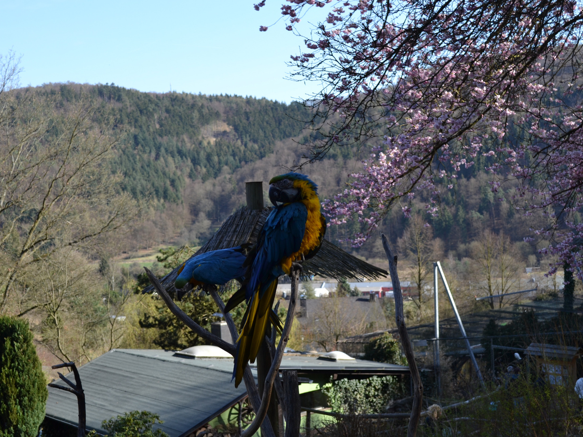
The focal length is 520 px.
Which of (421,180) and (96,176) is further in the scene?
(96,176)

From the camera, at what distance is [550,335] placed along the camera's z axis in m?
9.35

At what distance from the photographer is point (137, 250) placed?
48122mm

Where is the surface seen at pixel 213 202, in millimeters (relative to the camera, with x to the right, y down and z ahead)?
(-9184, -1893, 61075)

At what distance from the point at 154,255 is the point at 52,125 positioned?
1314 inches

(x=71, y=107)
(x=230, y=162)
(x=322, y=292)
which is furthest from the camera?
(x=230, y=162)

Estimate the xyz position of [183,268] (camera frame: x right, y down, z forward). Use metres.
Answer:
(-0.54, 0.25, 2.58)

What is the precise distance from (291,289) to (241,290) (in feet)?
0.73

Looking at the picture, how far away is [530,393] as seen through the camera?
15.6ft

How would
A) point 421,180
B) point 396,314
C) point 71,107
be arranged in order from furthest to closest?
point 71,107, point 421,180, point 396,314

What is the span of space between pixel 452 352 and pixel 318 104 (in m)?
10.5

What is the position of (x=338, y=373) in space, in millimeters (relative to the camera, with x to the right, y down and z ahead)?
(949, 3120, 10443)

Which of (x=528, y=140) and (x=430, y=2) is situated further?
(x=528, y=140)

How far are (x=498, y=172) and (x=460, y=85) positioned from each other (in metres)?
3.41

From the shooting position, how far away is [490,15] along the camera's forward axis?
4.21m

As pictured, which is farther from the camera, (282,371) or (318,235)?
(282,371)

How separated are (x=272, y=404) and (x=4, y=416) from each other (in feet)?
25.5

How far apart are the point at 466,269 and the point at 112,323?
29793mm

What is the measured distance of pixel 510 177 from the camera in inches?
283

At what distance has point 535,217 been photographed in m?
35.9

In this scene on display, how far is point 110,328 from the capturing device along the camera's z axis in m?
21.4

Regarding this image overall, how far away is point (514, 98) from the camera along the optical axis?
5.20 metres

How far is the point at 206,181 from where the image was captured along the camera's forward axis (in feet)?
230
